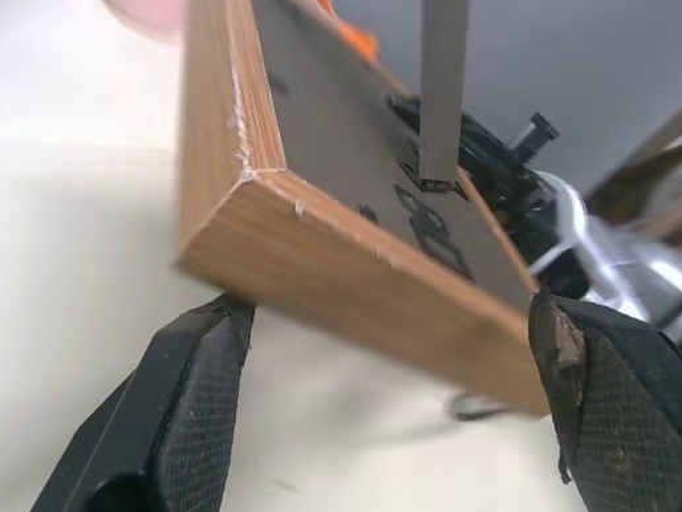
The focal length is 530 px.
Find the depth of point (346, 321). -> 10.1 cm
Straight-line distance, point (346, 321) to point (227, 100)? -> 4.6 cm
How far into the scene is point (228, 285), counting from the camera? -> 9.0 cm
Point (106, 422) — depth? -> 6.5 cm
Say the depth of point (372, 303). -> 9.9 cm
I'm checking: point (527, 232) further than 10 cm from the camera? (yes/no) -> Yes
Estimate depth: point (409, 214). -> 12.2 cm
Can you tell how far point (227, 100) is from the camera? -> 9.4 cm
